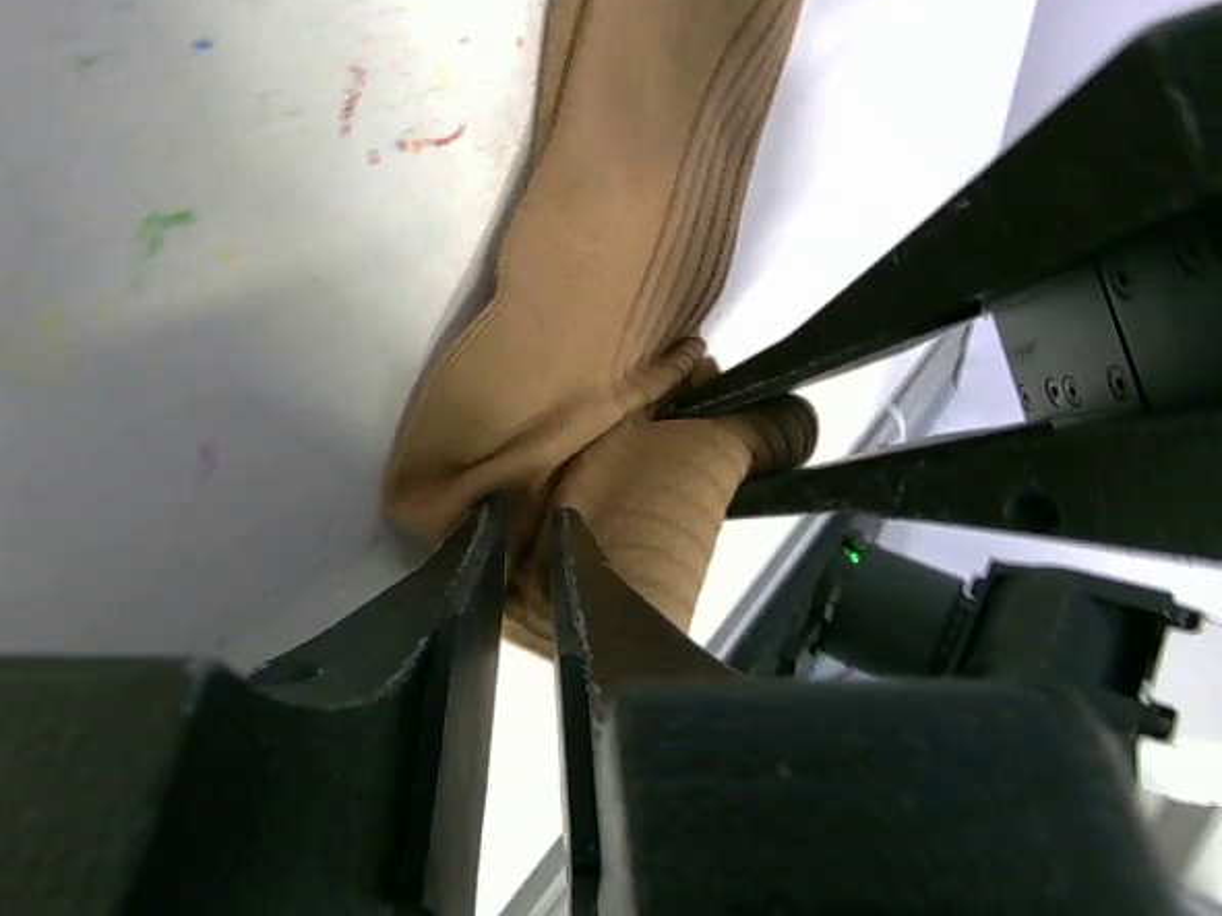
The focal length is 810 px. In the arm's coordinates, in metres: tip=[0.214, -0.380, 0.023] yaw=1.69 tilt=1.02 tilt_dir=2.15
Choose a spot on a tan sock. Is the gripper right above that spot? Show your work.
Tan sock: at (673, 17)
Where the gripper would land: (504, 512)
Gap right in the image ≈ 0.053 m
Gap up in the image ≈ 0.082 m
Image right, in the arm's axes = (cos(yaw), sin(yaw)) = (cos(1.69), sin(1.69)) = (-0.119, 0.993)
Image up, in the arm's axes = (-sin(yaw), cos(yaw)) = (-0.993, -0.119)
Move = gap right × image right + gap up × image up = 0.053 × (-0.119, 0.993) + 0.082 × (-0.993, -0.119) = (-0.088, 0.043) m
Goal = tip + move = (0.214, -0.380) + (-0.088, 0.043) = (0.126, -0.337) m
Distance to move = √((-0.088)² + 0.043²) = 0.098 m
Lined up (within 0.02 m)? 0.098 ≥ 0.02, so no
